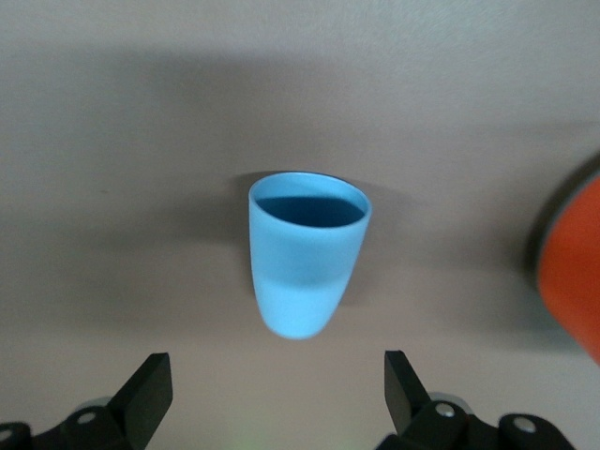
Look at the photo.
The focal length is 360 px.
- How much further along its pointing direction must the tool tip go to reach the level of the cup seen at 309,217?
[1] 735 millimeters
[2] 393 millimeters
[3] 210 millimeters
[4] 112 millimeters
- 4
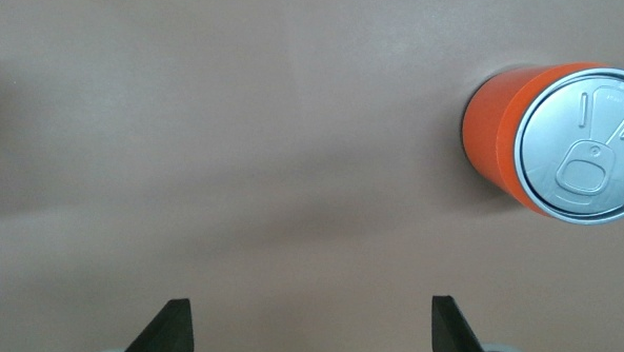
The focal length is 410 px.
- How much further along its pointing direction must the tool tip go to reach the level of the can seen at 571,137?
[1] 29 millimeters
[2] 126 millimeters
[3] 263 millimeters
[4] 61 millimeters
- 3
